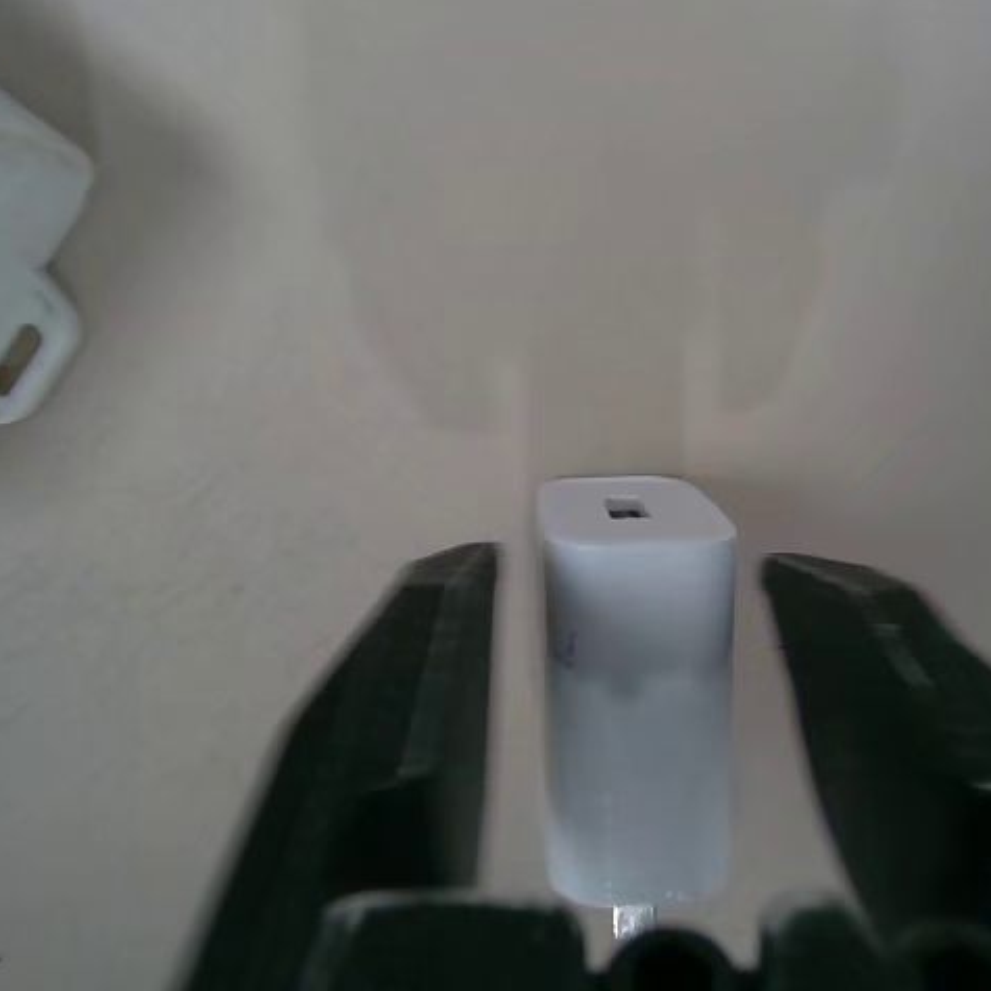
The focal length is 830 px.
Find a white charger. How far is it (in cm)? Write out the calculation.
Pixel: (635, 681)
Opposite edges: (635, 476), (645, 906)
Apparent span = √((645 - 635)² + (906 - 476)²) = 430 px
Real span ≈ 5.2 cm
Depth = focal length × real span / apparent span = 830 × 5.2 / 430 = 10.0 cm
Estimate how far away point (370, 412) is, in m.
0.123
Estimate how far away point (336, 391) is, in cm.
12.1
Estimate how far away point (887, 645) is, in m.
0.074
